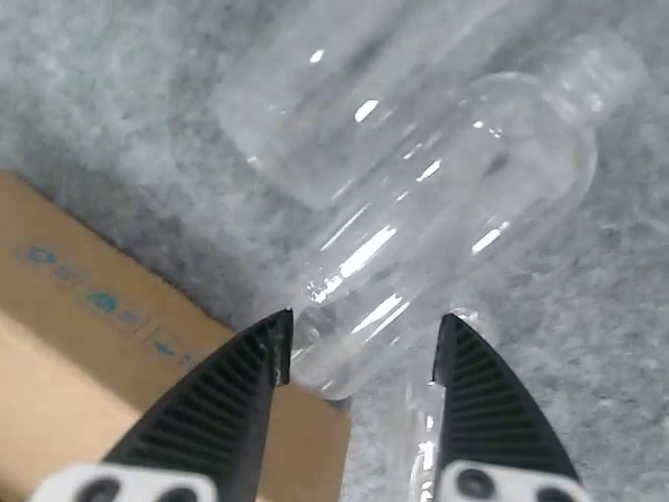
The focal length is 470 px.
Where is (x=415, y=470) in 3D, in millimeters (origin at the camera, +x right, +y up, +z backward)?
(27, -82, -178)

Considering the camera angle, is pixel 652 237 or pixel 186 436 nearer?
pixel 186 436

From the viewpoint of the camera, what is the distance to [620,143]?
13.2cm

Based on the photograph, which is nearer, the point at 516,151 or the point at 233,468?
the point at 233,468

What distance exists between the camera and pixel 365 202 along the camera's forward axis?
0.485 ft

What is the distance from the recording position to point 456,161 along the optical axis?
0.462ft

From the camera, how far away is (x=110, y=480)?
7.2 cm

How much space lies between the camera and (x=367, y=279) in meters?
0.16

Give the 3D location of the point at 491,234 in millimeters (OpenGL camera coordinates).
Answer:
(46, 5, -145)

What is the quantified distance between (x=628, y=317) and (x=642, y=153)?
0.166ft

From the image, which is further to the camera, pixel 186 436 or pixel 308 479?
pixel 308 479

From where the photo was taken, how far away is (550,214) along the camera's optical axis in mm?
140

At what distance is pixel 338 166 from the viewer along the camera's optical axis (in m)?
0.15

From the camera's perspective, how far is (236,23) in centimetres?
13.8

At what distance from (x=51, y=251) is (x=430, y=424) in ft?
0.48

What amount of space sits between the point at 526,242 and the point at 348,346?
0.07 meters

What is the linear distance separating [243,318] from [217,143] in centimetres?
6.3
